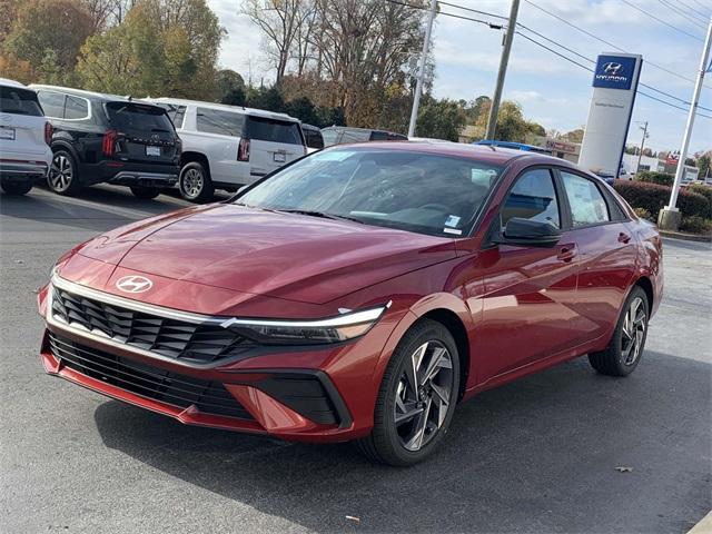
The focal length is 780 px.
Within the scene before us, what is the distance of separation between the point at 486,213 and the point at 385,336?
131cm

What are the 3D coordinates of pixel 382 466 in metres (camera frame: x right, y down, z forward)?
(0.13, 1.00, 3.90)

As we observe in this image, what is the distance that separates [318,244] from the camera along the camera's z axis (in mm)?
3873

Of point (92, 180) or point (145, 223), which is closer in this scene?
point (145, 223)

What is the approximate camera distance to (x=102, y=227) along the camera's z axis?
10.9 meters

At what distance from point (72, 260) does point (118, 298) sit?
24.4 inches

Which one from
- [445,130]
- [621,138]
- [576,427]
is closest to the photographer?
[576,427]

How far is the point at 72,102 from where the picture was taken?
1367 cm

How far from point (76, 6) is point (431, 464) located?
245 ft

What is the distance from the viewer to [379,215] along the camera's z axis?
15.0 ft

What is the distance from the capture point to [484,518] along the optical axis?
3514mm

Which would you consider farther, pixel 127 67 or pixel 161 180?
pixel 127 67

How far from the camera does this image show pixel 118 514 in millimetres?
3148

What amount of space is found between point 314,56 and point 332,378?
54.5m

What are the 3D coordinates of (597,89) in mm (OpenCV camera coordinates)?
(10373, -7607, 33281)

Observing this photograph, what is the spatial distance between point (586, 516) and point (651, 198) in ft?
80.2

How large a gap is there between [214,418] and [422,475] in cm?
115

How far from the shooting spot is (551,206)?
529 centimetres

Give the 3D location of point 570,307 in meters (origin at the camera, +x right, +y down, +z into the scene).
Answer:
(1.44, 0.27, 5.21)

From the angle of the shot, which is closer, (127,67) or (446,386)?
(446,386)

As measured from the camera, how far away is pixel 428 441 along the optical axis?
13.3ft

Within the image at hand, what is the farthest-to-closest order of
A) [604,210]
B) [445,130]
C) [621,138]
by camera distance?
[445,130]
[621,138]
[604,210]

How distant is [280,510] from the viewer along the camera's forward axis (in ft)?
10.9
